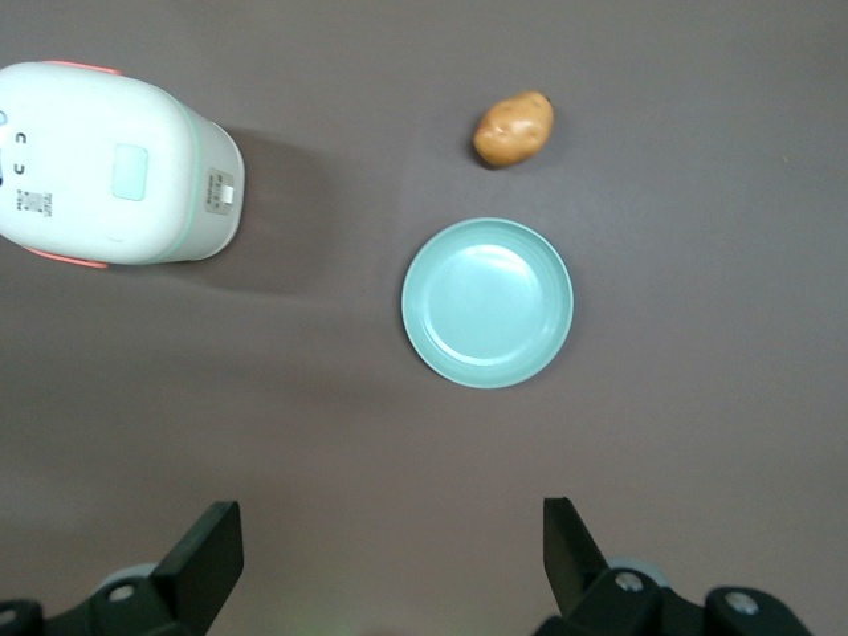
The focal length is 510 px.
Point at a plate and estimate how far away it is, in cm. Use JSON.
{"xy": [486, 304], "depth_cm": 60.9}
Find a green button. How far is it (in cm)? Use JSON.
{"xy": [130, 158], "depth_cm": 42.5}
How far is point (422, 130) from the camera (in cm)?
59.2
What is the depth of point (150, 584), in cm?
10.1
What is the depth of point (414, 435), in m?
0.64
